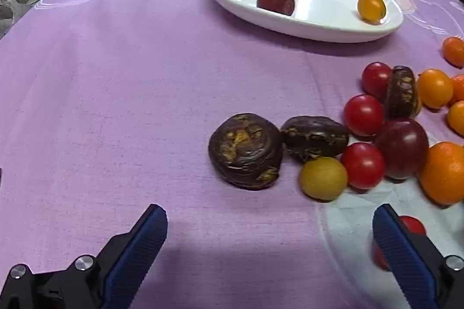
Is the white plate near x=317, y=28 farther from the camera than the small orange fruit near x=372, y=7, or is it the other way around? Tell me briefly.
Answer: The small orange fruit, by depth.
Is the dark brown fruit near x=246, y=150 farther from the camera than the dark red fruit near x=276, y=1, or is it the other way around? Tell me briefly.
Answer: The dark red fruit, by depth.
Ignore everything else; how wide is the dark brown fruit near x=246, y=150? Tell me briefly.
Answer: Around 43 mm across.
